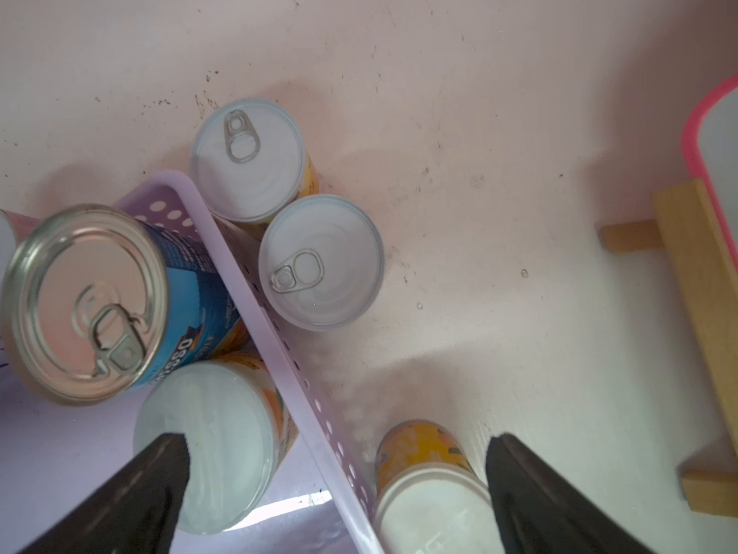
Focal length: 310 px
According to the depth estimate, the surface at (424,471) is 161 millimetres from the camera.
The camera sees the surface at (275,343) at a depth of 158 millimetres.
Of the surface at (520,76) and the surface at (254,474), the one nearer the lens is the surface at (254,474).
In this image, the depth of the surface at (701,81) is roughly 247 millimetres.
